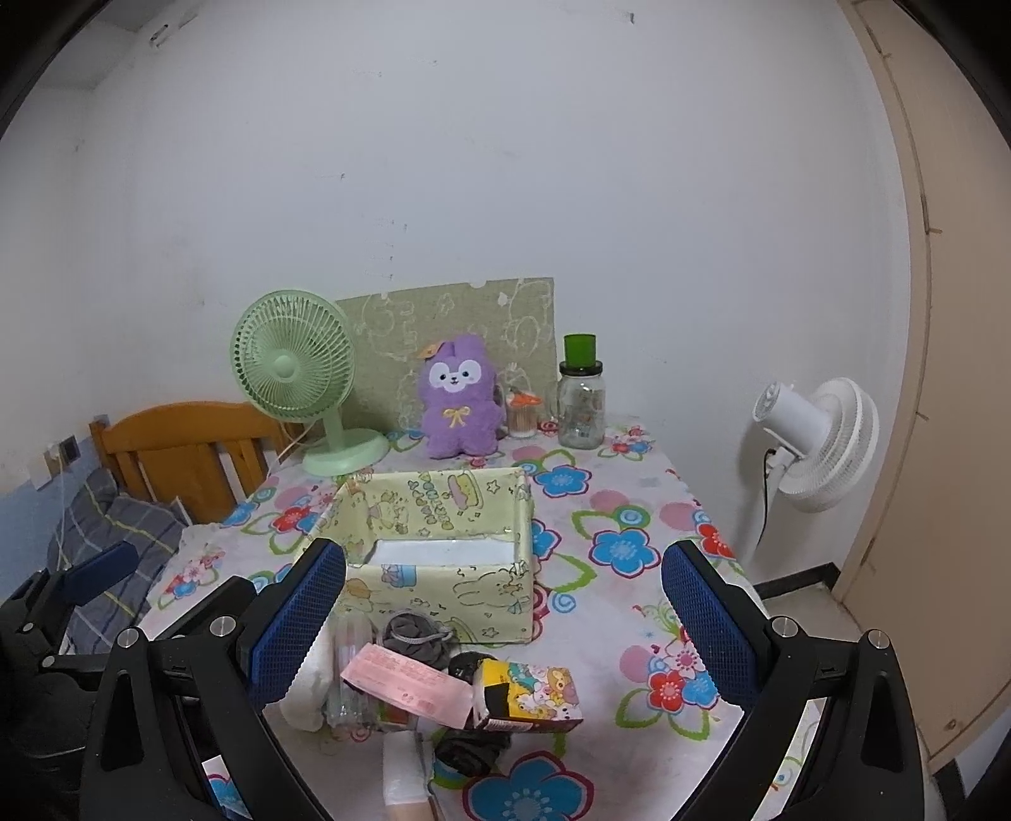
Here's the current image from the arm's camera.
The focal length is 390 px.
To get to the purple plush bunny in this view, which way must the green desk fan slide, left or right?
right

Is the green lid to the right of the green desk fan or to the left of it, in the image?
right

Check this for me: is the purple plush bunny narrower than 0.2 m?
Yes.

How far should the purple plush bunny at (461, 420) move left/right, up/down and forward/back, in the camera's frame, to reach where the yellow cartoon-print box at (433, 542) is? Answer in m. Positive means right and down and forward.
(-0.011, +0.147, -0.211)

